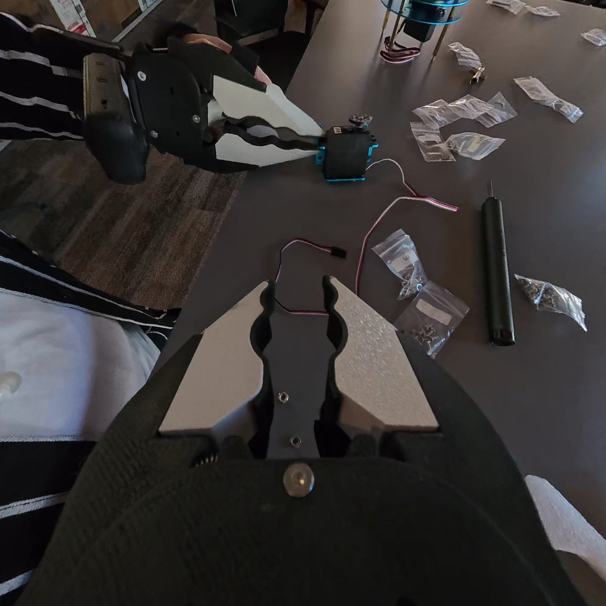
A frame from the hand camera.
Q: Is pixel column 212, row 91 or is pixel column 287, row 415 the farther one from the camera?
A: pixel column 212, row 91
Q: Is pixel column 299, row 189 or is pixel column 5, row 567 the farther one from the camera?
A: pixel column 299, row 189
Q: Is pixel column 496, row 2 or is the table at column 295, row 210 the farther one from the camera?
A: pixel column 496, row 2
